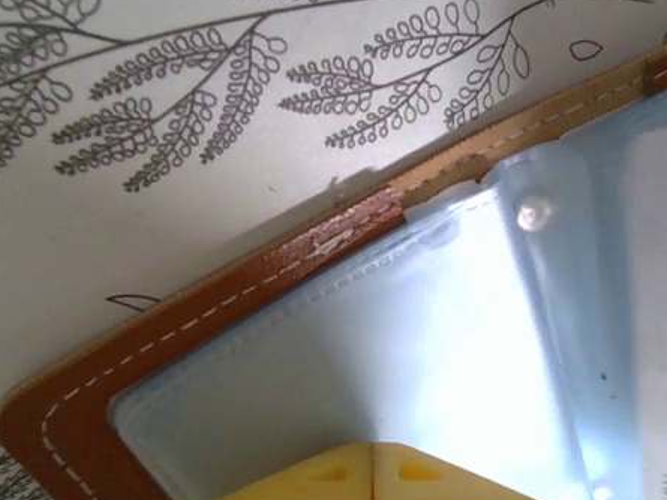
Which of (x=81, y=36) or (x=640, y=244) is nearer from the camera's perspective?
(x=81, y=36)

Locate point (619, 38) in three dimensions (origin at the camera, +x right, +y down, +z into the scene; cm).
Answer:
(4.6, -3.4, 9.1)

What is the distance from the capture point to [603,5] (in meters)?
0.088

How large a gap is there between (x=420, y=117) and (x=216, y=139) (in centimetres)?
2.9

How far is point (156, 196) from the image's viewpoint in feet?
0.235

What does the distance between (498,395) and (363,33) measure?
0.202 feet

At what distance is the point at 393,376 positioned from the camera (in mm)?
89

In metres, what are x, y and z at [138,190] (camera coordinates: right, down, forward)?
(-0.023, -0.007, 0.070)

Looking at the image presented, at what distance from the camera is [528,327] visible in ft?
0.309

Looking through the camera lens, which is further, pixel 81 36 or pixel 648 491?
pixel 648 491

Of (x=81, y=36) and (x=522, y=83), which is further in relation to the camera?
(x=522, y=83)

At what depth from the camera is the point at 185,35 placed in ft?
0.219

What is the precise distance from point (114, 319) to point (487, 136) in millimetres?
58

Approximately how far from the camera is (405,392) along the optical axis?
3.55 inches

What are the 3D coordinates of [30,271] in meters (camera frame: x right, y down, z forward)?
(-0.035, 0.003, 0.069)

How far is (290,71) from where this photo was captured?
0.238 feet

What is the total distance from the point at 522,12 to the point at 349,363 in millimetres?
56

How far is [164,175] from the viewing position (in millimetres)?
71

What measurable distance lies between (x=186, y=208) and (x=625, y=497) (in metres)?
0.107

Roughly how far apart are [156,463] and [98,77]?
1.96 inches

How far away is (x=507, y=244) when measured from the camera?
0.088m
